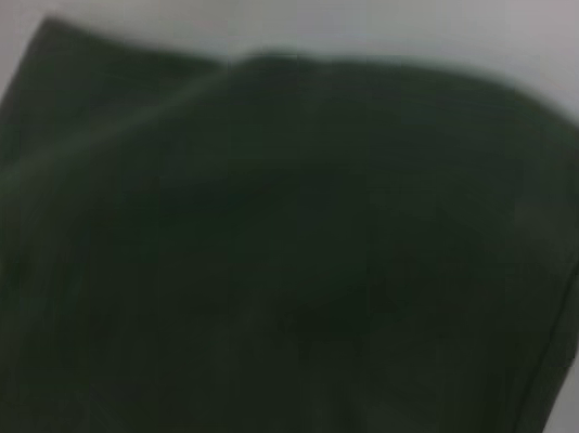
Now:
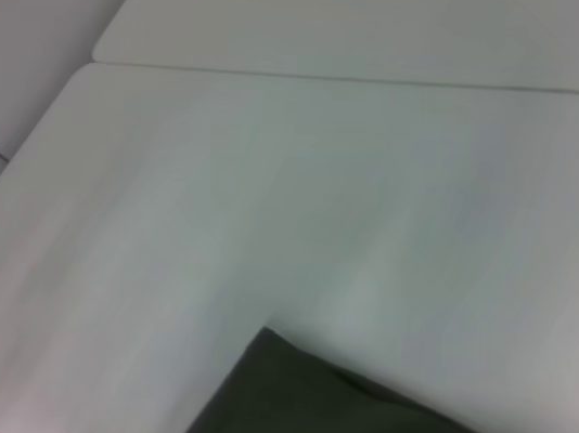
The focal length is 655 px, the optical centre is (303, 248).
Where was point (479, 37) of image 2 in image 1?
out of view
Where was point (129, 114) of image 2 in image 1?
out of view
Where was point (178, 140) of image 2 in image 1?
out of view
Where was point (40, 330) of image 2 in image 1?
out of view
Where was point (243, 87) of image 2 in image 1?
out of view
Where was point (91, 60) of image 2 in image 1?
out of view
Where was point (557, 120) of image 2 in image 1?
out of view
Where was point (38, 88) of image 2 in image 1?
out of view
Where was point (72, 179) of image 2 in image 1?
out of view
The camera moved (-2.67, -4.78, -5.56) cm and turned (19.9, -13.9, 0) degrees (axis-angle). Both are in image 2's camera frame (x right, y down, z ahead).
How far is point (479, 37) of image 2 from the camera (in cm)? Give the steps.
Same point in image 1: out of view, so can't triangulate
Depth ≈ 50.5 cm
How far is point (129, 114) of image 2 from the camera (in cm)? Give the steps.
Same point in image 1: out of view, so can't triangulate
Depth ≈ 71.9 cm
